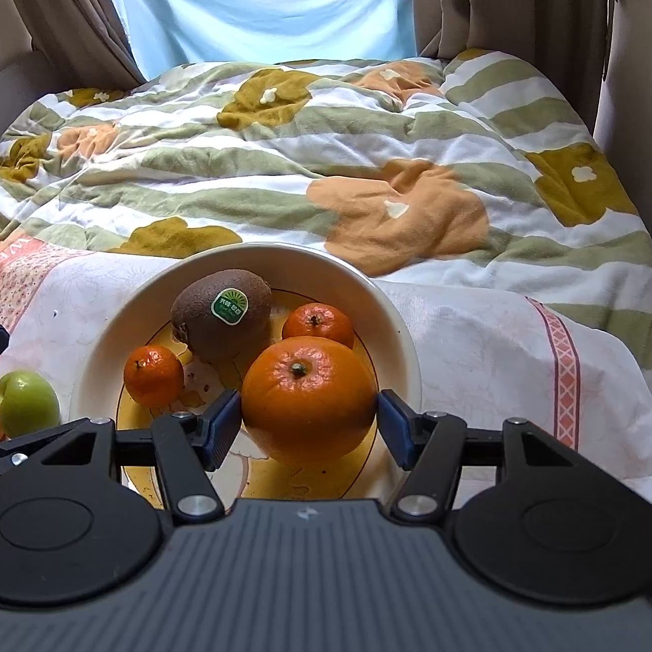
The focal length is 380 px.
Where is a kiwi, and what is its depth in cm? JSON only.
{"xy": [220, 311], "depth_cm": 19.8}
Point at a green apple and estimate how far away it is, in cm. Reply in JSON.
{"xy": [27, 404], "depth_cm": 18.9}
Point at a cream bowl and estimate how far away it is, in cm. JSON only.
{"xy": [110, 341], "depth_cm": 22.0}
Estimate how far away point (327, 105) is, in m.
0.660
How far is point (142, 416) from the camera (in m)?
0.210
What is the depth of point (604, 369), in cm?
17.0
